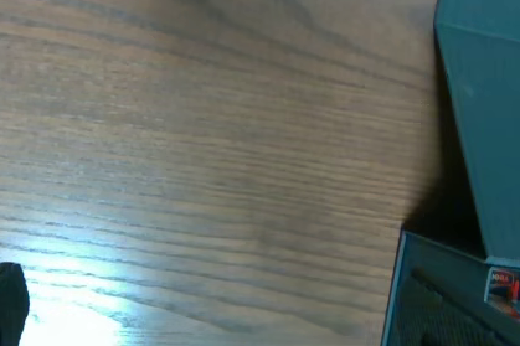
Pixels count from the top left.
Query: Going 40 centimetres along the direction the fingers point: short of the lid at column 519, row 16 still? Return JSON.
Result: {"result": false}
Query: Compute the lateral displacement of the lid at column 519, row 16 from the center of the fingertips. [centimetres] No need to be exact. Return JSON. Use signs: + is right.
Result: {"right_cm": 25}
